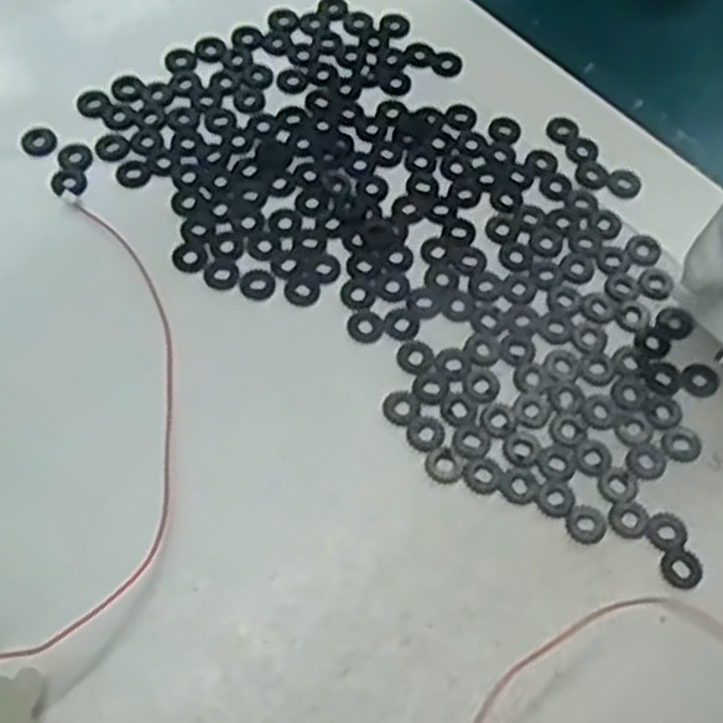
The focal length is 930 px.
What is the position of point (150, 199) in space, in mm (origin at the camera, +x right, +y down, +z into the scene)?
(-66, -50, 293)

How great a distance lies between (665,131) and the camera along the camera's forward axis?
1.033ft

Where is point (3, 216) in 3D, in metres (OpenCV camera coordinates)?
(-0.110, -0.045, 0.289)

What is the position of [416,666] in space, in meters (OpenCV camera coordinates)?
(0.014, 0.076, 0.229)

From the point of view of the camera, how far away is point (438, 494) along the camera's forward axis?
25.1cm

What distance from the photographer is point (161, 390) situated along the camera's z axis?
0.867ft

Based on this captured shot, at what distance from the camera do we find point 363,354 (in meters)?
0.270

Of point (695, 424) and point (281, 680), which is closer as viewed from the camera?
point (281, 680)

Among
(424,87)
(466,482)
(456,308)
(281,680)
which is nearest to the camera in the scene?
(281,680)

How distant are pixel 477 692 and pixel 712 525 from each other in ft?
0.257

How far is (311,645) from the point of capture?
231 mm

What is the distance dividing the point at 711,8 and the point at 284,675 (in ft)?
0.935

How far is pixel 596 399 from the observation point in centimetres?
26.5

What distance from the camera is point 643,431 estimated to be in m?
0.260

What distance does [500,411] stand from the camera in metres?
0.262

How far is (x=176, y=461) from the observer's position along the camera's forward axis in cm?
25.4

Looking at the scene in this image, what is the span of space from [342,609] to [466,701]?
0.038 meters

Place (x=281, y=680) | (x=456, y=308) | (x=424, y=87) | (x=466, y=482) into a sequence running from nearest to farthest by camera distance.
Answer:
(x=281, y=680), (x=466, y=482), (x=456, y=308), (x=424, y=87)

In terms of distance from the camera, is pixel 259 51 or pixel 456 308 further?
pixel 259 51

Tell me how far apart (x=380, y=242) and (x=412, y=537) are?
9.4cm

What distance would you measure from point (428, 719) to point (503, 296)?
0.124m

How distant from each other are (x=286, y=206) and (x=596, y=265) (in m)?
0.098
